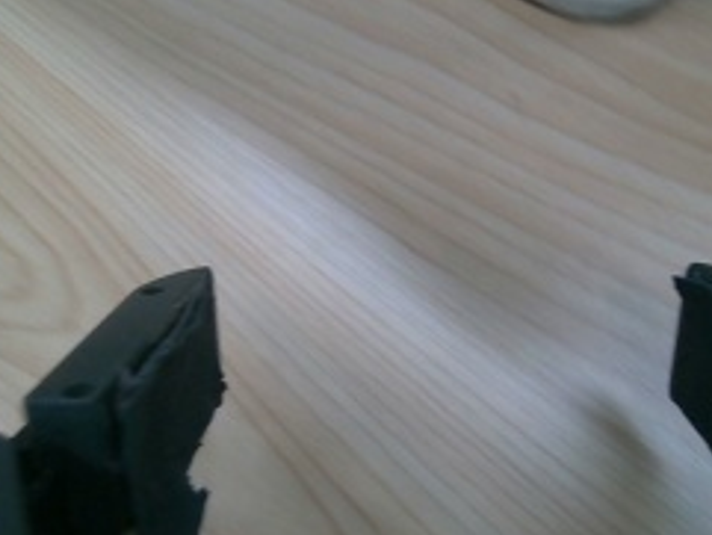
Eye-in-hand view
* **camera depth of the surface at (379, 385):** 12 centimeters.
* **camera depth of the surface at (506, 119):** 15 centimeters.
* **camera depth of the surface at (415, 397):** 12 centimeters.
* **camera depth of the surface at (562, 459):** 11 centimeters.
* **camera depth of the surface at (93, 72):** 17 centimeters.
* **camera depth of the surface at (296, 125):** 15 centimeters.
